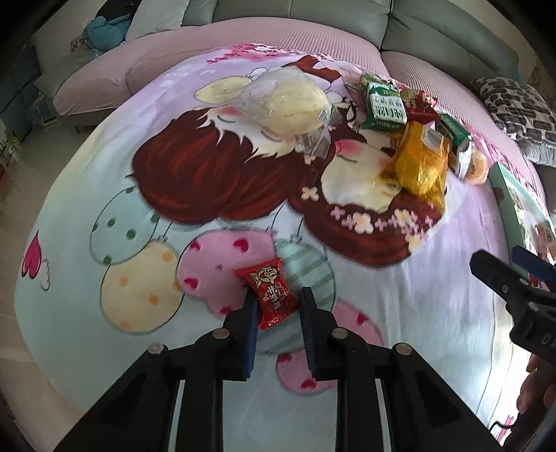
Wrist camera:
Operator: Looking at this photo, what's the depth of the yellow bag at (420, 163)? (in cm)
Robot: About 13.0 centimetres.
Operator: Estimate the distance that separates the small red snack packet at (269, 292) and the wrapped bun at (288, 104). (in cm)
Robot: About 13.4 centimetres.
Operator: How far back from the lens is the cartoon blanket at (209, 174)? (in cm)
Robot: About 14.6 centimetres.
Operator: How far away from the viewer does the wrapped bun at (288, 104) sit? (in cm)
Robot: About 13.9 centimetres.
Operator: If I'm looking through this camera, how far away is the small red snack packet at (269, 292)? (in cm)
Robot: About 11.3 centimetres.
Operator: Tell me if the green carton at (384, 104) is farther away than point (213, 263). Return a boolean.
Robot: True
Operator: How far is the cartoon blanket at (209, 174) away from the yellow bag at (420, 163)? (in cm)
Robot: About 16.2 centimetres.
